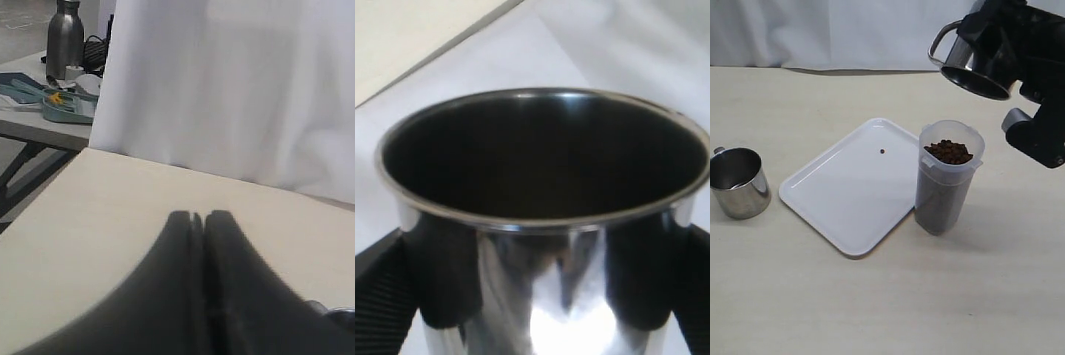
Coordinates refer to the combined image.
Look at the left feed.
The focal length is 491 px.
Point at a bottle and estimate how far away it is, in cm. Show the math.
Pixel: (66, 39)
Endpoints: (47, 39), (84, 41)
Size in pixels = √((84 - 47)² + (41 - 39)²) = 37 px
Real size ≈ 8.4 cm
Depth = focal length · real size / size in pixels = 491 · 8.4 / 37 = 111.5 cm
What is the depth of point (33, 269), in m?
0.472
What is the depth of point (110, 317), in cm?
6.9
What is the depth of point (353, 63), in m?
0.646
